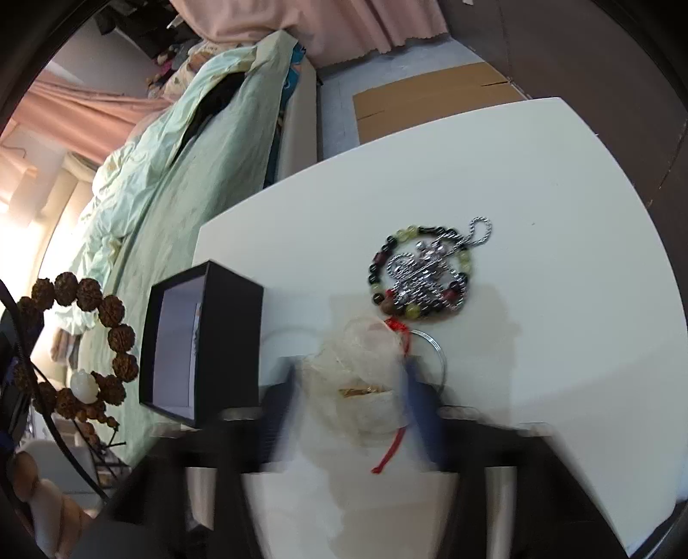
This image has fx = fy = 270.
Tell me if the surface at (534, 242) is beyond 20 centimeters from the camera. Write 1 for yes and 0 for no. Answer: 0
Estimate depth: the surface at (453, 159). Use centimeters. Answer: Somewhere near 16.8 centimeters.
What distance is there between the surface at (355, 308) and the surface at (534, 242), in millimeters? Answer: Straight line: 122 millimeters.
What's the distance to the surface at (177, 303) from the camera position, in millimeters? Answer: I'd say 226 millimeters.
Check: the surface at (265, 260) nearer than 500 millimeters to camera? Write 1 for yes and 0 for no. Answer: 1
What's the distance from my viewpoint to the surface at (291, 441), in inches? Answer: I'd say 6.4 inches.
